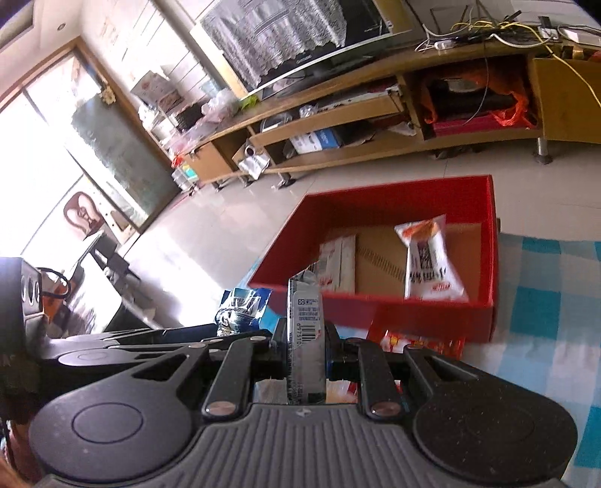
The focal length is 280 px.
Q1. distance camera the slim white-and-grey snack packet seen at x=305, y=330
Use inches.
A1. I'd estimate 4 inches.

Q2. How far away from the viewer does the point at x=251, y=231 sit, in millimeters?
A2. The camera is 1226 millimeters from the point at x=251, y=231.

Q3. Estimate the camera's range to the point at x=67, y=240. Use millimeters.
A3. About 2705 millimeters from the camera.

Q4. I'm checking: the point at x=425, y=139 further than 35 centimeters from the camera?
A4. Yes.

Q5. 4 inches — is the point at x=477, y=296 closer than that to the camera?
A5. No.

